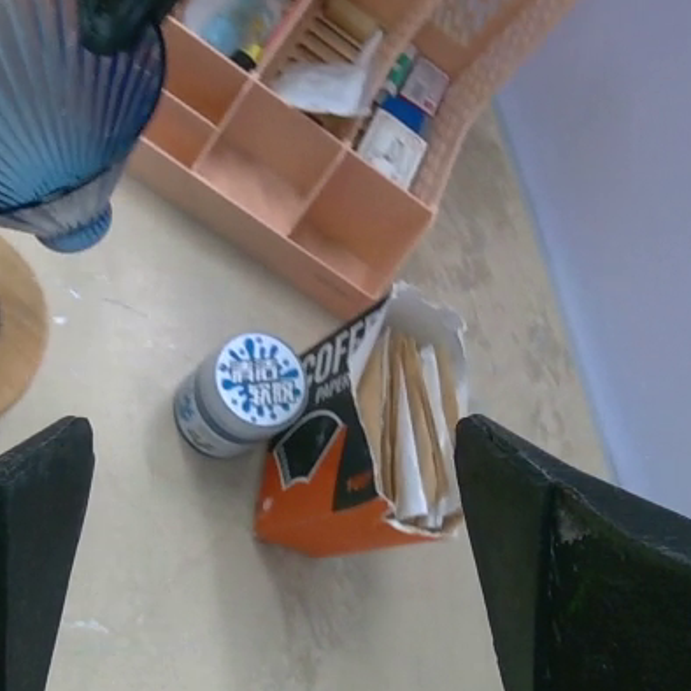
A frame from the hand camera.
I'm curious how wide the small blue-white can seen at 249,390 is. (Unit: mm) 58
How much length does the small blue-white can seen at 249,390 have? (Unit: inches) 3.5
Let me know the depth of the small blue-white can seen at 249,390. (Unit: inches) 16.1
